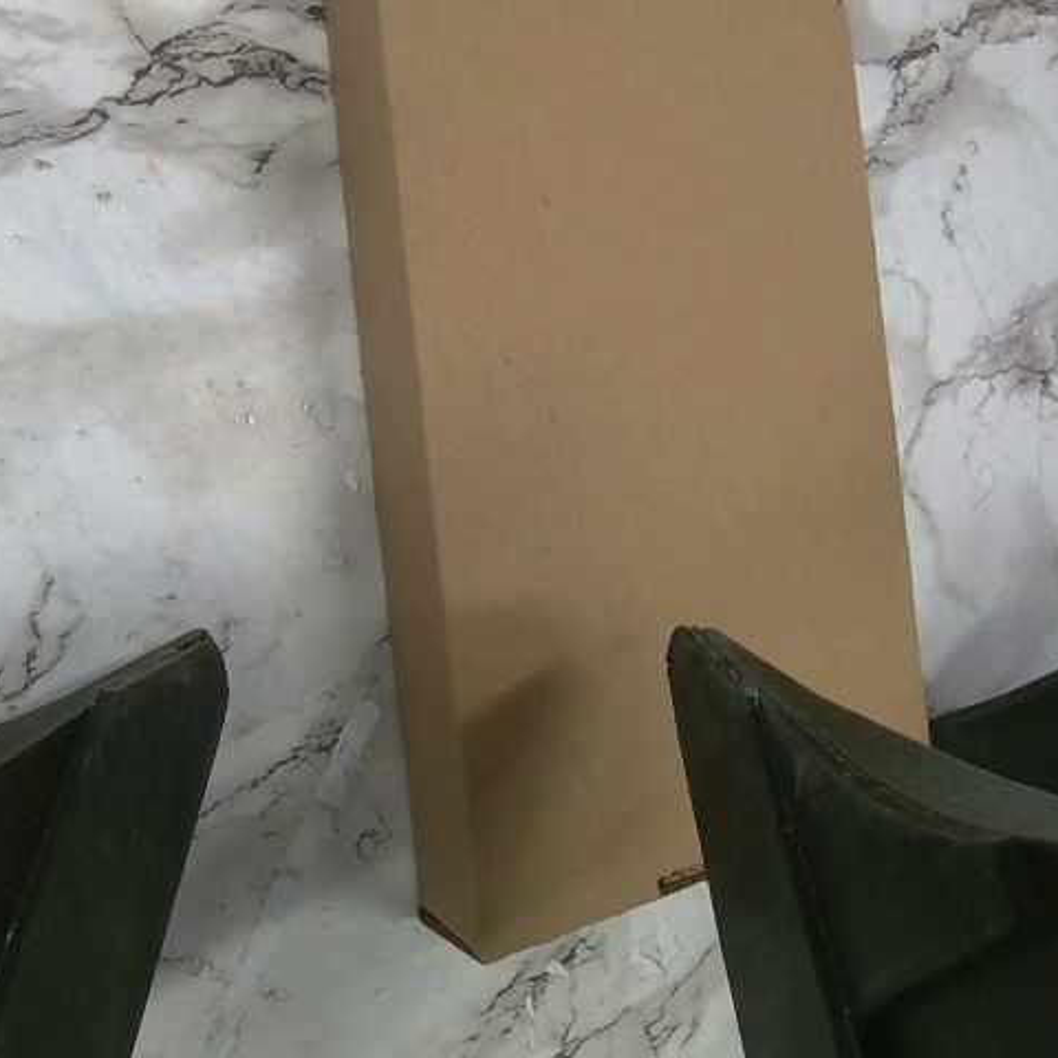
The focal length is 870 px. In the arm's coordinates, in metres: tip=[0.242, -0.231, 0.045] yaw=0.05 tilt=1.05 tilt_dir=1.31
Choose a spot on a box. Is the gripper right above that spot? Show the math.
Box: at (609, 230)
Spot straight below the gripper: (419, 646)
Error right in the picture ~ 0.036 m
Error up in the picture ~ 0.083 m
Picture right, in the arm's axes = (cos(yaw), sin(yaw)) = (cos(0.05), sin(0.05)) = (0.999, 0.050)
Picture up, in the arm's axes = (-sin(yaw), cos(yaw)) = (-0.050, 0.999)
Move = error right * picture right + error up * picture up = 0.036 * (0.999, 0.050) + 0.083 * (-0.050, 0.999) = (0.032, 0.085) m
Target = tip + move = (0.242, -0.231) + (0.032, 0.085) = (0.274, -0.146) m
Distance to move = sqrt(0.032**2 + 0.085**2) = 0.091 m
Lined up (within 0.02 m)? 0.091 >= 0.02, so no
